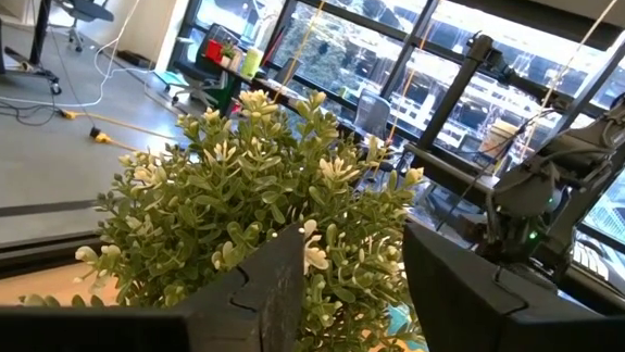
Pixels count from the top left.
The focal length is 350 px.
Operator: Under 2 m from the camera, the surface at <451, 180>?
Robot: yep
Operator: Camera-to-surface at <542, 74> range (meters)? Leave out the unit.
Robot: 3.052
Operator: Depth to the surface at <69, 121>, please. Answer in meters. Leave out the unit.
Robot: 2.622
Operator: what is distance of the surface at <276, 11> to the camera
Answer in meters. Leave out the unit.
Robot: 4.066
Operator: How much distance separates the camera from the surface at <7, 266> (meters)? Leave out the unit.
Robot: 0.269
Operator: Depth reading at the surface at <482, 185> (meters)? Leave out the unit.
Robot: 1.036
